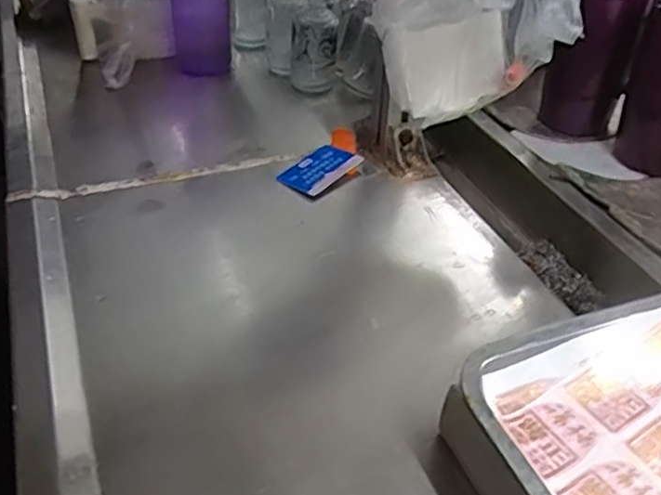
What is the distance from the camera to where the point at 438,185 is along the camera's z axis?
651 mm

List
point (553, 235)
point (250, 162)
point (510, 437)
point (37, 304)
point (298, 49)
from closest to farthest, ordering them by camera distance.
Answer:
1. point (510, 437)
2. point (37, 304)
3. point (553, 235)
4. point (250, 162)
5. point (298, 49)

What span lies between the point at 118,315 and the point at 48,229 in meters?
0.116

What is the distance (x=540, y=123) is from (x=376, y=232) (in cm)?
24.7

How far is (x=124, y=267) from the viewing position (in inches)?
20.76

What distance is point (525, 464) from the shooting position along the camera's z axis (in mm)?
332

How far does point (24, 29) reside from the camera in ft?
2.927

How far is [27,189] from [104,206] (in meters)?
0.070

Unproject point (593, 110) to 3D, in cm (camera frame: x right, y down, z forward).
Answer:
(28.5, -14.8, 69.2)

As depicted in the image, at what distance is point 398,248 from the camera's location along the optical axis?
0.622 m

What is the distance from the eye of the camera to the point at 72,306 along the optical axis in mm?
498

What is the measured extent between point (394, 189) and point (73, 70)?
46.2 centimetres

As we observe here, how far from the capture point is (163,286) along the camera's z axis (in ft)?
1.760

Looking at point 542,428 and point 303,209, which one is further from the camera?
point 303,209

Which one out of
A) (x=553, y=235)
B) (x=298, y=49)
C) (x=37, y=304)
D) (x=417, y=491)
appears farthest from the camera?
(x=298, y=49)

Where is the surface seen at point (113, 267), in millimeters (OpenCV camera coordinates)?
(-177, 17, 522)

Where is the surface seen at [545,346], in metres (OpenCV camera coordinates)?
(0.137, 0.064, 0.408)

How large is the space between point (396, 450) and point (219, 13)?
0.617 m

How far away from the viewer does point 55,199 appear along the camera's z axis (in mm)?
603

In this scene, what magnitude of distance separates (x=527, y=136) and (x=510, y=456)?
438 mm

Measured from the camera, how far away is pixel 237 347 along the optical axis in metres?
0.592

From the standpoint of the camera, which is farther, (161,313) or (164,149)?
(164,149)

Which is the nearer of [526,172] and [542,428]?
[542,428]
